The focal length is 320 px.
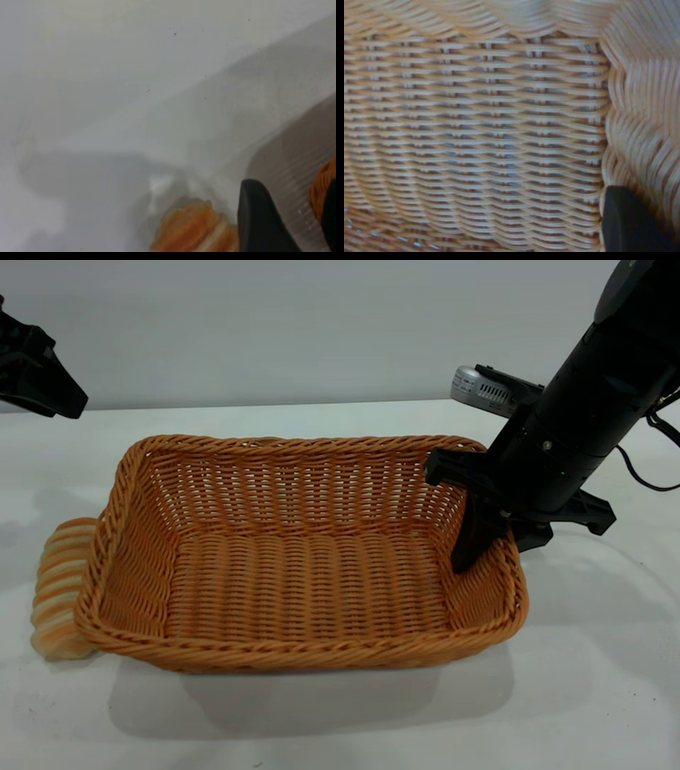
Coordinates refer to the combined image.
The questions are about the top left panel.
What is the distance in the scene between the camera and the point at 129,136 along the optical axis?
0.26m

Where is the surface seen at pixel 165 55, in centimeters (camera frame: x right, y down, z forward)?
(-0.5, -6.4, 27.6)

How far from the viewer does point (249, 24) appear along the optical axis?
0.30 m

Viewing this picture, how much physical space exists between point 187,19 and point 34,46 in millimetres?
130

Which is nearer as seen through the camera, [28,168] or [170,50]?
[28,168]

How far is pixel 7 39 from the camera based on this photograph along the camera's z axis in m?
0.25

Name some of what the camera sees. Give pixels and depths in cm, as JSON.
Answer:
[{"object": "bread", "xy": [194, 231], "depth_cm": 21.7}]

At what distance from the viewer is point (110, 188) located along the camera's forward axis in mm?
248

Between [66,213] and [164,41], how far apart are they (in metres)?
0.16

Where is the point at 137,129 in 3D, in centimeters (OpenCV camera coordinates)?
(-2.7, -0.1, 26.0)

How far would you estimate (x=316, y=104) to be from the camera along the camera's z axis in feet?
0.98

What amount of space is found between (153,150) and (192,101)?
0.174ft

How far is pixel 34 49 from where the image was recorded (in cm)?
25.5

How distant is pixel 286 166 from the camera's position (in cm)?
28.1

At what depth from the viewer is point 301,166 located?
284 millimetres

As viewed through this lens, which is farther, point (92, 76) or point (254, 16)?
point (254, 16)

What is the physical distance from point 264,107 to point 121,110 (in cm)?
12.5
